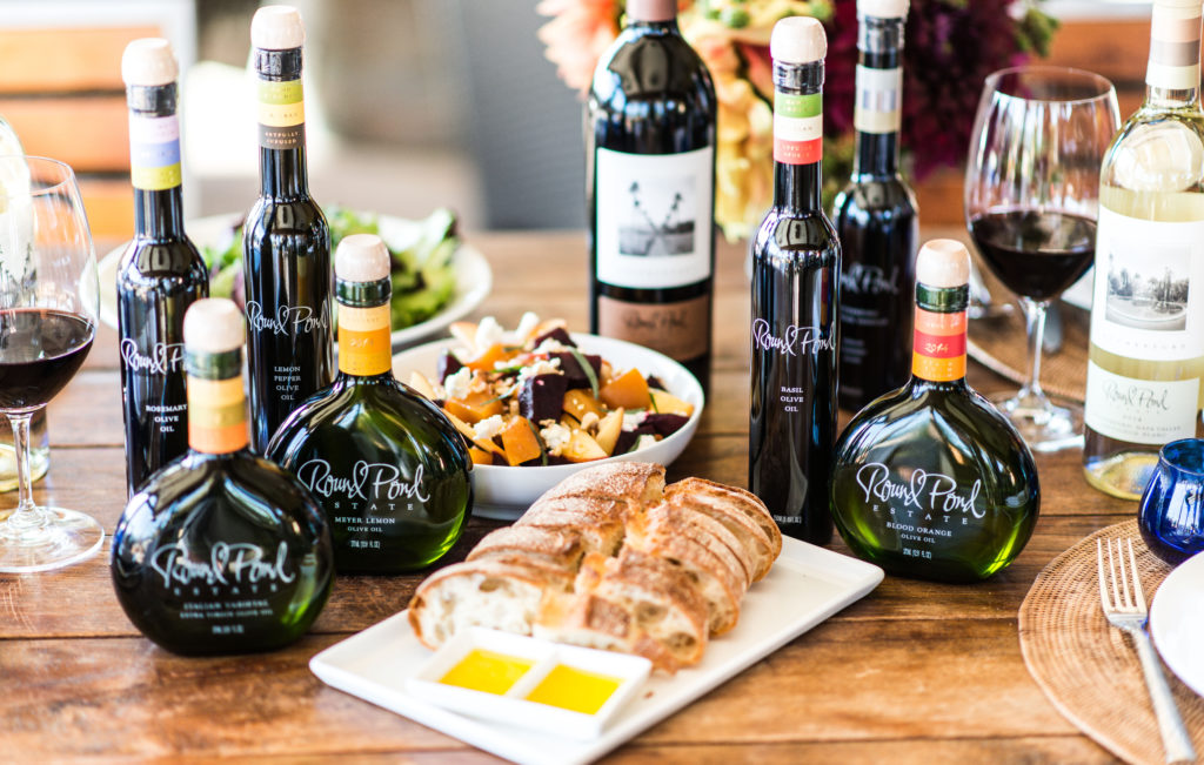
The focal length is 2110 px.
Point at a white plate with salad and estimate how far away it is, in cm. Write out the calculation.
Location: (413, 247)
Edges: (109, 254), (493, 275)
Apparent span = √((493 − 109)² + (275 − 254)²) = 385 px
Actual span ≈ 26.2 cm
Depth = focal length × actual span ÷ apparent span = 2110 × 26.2 ÷ 385 = 143.6 cm
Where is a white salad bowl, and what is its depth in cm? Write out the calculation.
Location: (540, 478)
Edges: (398, 377), (701, 395)
Apparent span = √((701 − 398)² + (395 − 377)²) = 304 px
Actual span ≈ 16.8 cm
Depth = focal length × actual span ÷ apparent span = 2110 × 16.8 ÷ 304 = 116.6 cm
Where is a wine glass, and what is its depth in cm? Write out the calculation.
Location: (1038, 210)
Edges: (1035, 449), (1042, 66)
Apparent span = √((1042 − 1035)² + (449 − 66)²) = 383 px
Actual span ≈ 22.5 cm
Depth = focal length × actual span ÷ apparent span = 2110 × 22.5 ÷ 383 = 124.0 cm
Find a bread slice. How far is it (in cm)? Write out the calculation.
Location: (482, 598)
Edges: (409, 615), (572, 577)
Apparent span = √((572 − 409)² + (615 − 577)²) = 167 px
Actual span ≈ 8.0 cm
Depth = focal length × actual span ÷ apparent span = 2110 × 8.0 ÷ 167 = 101.1 cm
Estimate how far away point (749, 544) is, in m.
1.061
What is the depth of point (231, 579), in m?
0.998
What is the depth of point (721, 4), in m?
1.344
